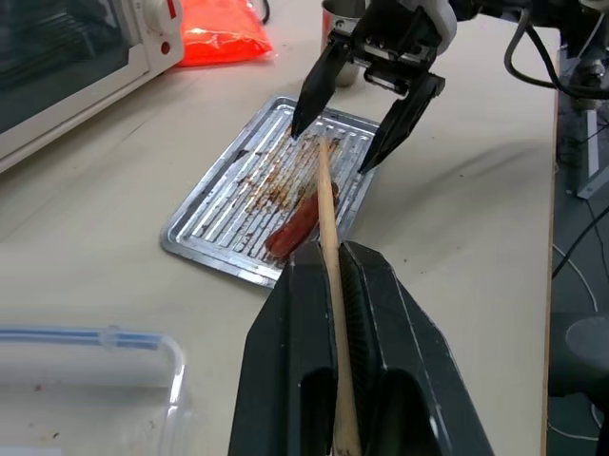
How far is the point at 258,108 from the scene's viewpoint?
405 millimetres

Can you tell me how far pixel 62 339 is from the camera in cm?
20.2

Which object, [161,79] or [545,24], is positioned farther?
[161,79]

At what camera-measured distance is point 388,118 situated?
26.0cm

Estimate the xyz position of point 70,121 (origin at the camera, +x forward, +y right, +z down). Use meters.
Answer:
(0.314, -0.195, -0.093)

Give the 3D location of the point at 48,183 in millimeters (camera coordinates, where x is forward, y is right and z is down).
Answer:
(321, -219, -40)

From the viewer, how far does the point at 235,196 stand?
0.323 metres

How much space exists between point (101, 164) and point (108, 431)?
22.9cm

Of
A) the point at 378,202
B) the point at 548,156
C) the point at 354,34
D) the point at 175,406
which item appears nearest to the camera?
the point at 175,406

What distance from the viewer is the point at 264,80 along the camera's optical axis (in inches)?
17.38

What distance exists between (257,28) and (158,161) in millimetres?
240

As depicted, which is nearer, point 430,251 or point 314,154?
point 430,251

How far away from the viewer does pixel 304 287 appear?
0.237 feet

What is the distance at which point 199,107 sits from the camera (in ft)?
1.311

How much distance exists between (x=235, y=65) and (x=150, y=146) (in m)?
0.171

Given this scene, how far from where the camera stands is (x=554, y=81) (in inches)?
14.02

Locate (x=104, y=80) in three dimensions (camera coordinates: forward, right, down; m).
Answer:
(0.330, -0.175, -0.134)

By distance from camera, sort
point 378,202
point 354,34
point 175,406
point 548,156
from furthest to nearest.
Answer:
point 548,156 > point 378,202 > point 354,34 > point 175,406

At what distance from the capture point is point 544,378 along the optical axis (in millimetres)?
238

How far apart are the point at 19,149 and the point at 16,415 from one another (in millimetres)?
194

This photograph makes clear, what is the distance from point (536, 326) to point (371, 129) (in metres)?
0.231

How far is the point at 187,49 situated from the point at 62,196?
0.741ft
